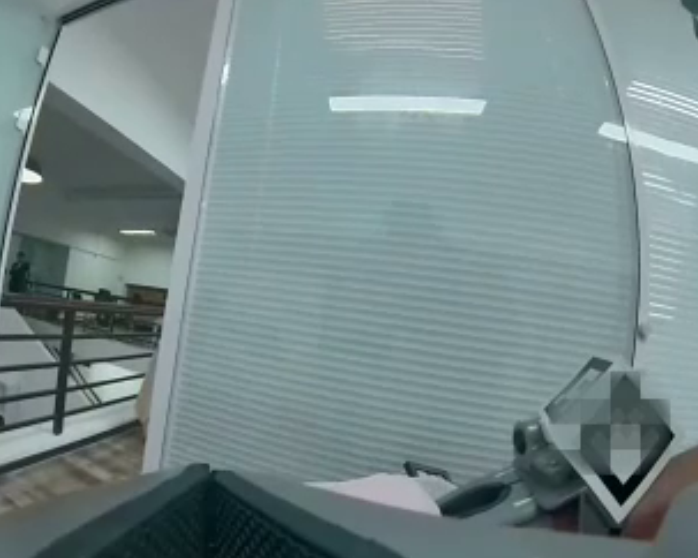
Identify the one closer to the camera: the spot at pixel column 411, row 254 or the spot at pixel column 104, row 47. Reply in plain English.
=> the spot at pixel column 411, row 254
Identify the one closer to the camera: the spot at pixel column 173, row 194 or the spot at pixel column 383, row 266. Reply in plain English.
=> the spot at pixel column 383, row 266
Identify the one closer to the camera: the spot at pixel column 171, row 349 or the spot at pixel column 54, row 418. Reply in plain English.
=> the spot at pixel column 171, row 349
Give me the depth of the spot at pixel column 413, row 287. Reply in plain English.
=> 832 millimeters, roughly.
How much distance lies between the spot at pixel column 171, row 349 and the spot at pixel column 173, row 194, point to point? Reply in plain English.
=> About 3292 millimeters apart.
